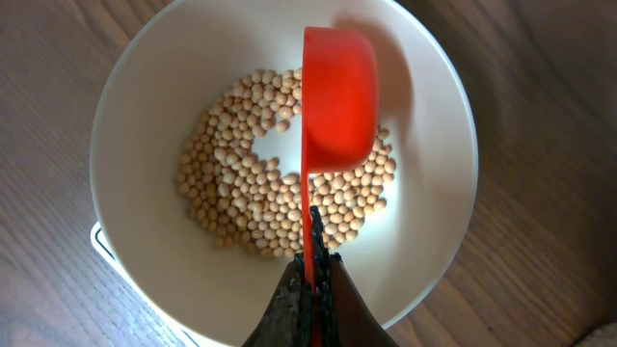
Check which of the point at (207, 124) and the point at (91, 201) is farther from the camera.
the point at (91, 201)
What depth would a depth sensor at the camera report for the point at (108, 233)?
138 mm
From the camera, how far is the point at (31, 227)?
249 mm
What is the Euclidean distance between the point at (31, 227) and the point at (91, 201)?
55 mm
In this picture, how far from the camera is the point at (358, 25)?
147 mm
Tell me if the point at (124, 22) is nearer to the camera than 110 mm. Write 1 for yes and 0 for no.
0
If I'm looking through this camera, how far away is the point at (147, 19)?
244 mm
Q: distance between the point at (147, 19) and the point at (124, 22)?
18 mm
